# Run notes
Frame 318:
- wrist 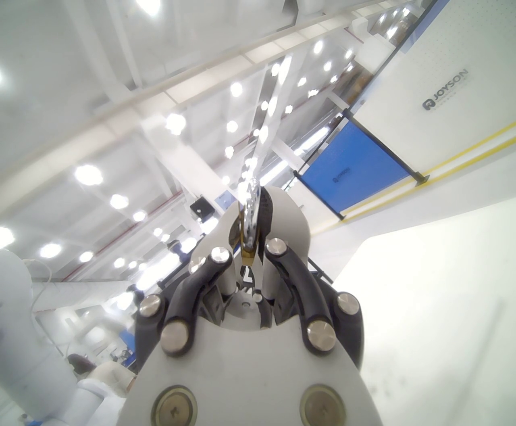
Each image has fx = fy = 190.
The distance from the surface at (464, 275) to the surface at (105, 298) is 6.89 metres.
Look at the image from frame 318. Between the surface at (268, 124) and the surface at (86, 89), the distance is 4.00 metres.
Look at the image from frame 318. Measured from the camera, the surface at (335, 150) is 2.57 metres away.
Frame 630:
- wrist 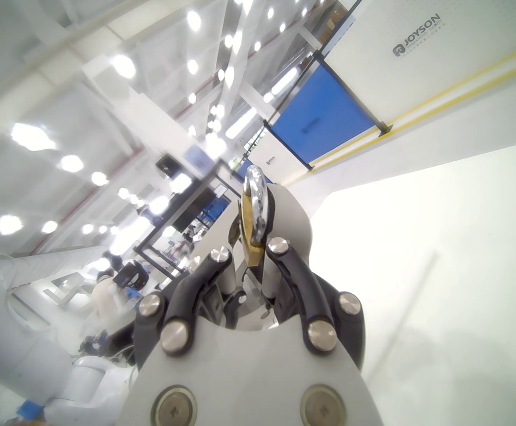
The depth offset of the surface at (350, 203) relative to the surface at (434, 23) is -0.67 metres.
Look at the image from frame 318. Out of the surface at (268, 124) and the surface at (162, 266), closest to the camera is the surface at (268, 124).
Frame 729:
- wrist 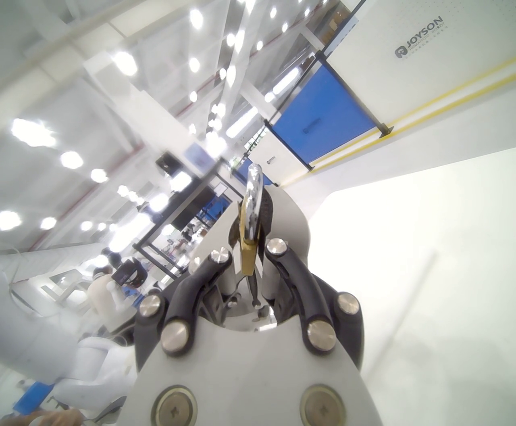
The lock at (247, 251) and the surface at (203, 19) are 5.11 metres apart.
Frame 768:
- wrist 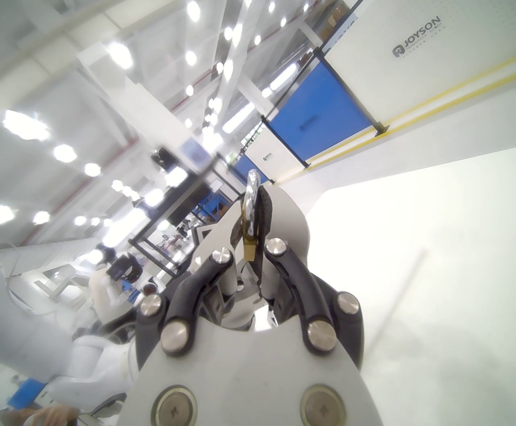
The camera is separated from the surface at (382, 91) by 1.93 metres.
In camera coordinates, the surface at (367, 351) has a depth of 0.28 metres.
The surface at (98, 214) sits 5.61 metres from the camera.
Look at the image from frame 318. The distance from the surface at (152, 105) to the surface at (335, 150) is 2.92 metres.
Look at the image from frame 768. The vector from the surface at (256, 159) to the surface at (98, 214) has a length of 5.14 metres.
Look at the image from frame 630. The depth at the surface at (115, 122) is 3.84 metres.
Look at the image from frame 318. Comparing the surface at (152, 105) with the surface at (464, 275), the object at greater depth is the surface at (152, 105).
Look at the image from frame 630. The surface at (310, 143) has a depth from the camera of 3.01 metres.
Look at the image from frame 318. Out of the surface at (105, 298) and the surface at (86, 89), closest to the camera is the surface at (86, 89).
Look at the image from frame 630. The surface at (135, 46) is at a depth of 3.01 metres.
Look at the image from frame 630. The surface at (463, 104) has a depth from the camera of 1.36 metres.
